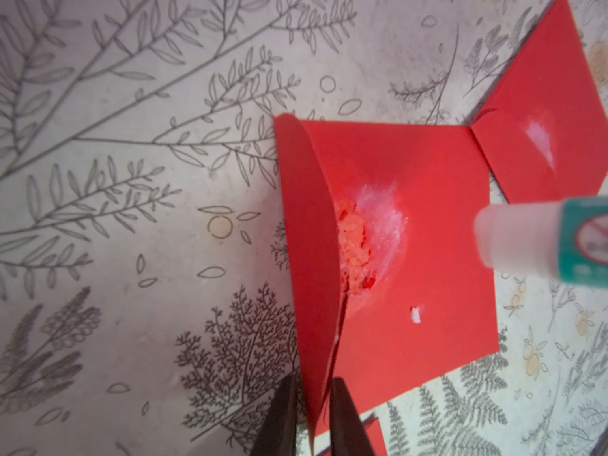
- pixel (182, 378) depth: 8.4 cm
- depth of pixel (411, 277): 11.1 cm
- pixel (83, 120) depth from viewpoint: 7.5 cm
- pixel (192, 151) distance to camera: 8.3 cm
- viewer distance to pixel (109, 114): 7.6 cm
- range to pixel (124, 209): 7.8 cm
